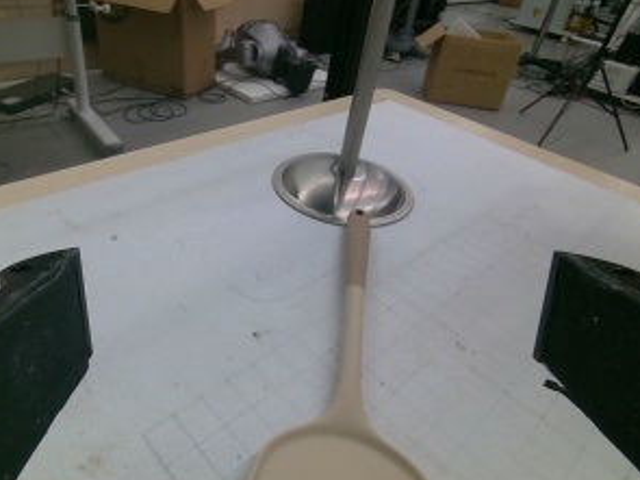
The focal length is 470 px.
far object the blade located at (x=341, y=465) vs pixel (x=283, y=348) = pixel (x=283, y=348)
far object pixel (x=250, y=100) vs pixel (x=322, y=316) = pixel (x=250, y=100)
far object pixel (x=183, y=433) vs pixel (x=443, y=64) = pixel (x=443, y=64)
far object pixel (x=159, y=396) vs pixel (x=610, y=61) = pixel (x=610, y=61)
